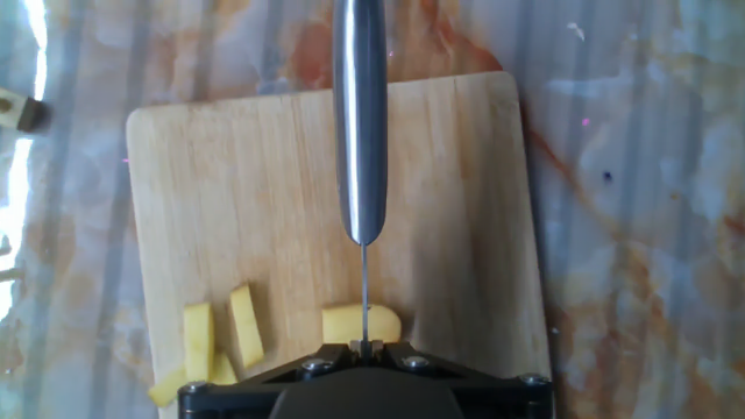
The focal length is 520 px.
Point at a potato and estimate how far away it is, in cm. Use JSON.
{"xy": [241, 306], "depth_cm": 30.6}
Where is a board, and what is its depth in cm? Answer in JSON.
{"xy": [234, 157], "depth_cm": 31.1}
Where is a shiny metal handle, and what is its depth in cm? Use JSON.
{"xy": [361, 82], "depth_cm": 15.1}
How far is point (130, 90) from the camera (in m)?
0.325
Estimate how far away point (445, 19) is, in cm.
33.8
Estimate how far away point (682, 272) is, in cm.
34.7
